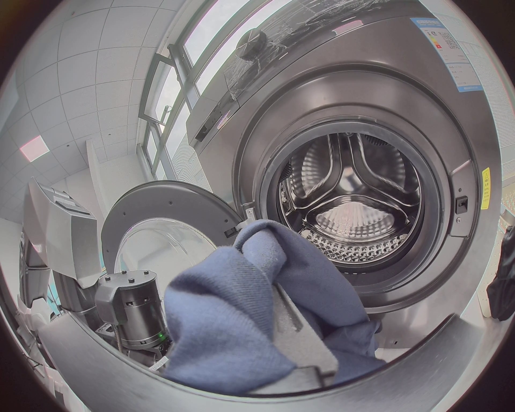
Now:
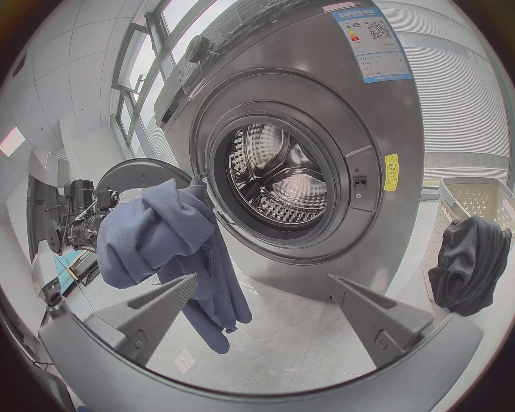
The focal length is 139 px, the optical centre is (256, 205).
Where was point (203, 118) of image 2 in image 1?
[258, 129]
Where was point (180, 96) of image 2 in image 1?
[225, 104]
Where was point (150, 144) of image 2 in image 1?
[175, 175]
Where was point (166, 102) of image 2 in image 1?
[203, 115]
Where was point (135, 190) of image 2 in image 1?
[159, 221]
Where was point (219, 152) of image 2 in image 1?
[276, 174]
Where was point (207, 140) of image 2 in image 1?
[260, 159]
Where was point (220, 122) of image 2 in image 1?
[284, 133]
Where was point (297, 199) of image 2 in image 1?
[348, 232]
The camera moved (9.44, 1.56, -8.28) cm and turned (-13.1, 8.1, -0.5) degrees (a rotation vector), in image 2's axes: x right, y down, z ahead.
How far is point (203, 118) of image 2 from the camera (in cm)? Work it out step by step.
Same point in image 1: (258, 129)
Lens distortion: too large to triangulate
Estimated depth ≈ 27.2 cm
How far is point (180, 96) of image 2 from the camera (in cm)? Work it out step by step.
Same point in image 1: (225, 104)
Lens distortion: too large to triangulate
Estimated depth ≈ 25.4 cm
